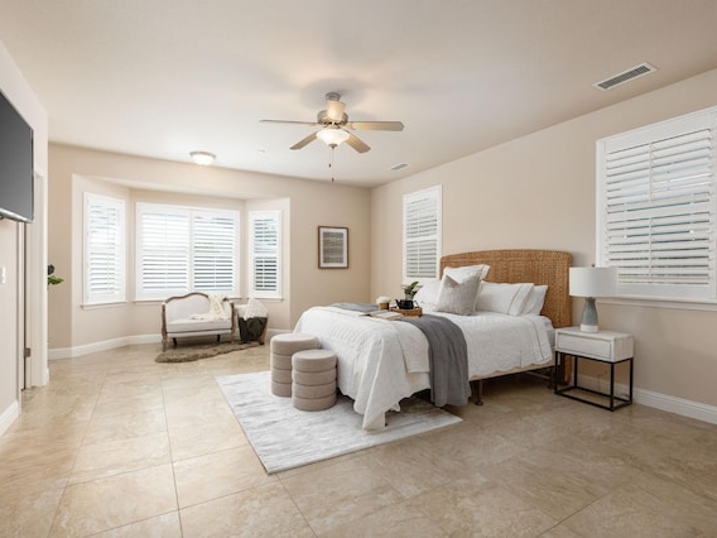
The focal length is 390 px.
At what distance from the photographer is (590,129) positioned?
3.88 metres

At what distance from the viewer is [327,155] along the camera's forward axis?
5.48m

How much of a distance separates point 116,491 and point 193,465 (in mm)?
420

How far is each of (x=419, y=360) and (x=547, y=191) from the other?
2611 millimetres

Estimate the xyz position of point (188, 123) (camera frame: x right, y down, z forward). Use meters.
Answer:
(-1.86, -1.60, 4.30)

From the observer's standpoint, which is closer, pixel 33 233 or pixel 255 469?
pixel 255 469

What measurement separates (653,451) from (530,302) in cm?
179

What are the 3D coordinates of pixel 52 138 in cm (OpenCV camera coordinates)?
(-380, -163, 491)

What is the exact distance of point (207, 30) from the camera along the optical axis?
265 cm

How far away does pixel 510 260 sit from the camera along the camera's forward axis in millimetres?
4656

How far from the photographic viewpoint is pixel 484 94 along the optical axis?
350 centimetres

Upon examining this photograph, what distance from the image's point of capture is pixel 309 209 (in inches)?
274

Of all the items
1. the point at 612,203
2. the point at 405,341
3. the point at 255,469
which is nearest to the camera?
the point at 255,469

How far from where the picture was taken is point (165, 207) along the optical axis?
21.6 feet

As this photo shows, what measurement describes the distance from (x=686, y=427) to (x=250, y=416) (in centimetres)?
349

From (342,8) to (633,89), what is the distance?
8.92 feet

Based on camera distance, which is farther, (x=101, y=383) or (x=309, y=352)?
(x=101, y=383)

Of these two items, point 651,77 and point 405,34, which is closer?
point 405,34

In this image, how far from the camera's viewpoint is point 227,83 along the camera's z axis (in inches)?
133

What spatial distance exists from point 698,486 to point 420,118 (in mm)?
3668

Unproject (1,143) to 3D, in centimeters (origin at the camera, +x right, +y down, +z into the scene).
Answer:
(-235, -83, 261)

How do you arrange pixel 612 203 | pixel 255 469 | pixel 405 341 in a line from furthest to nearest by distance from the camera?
pixel 612 203 > pixel 405 341 > pixel 255 469

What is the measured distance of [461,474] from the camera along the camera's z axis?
232cm
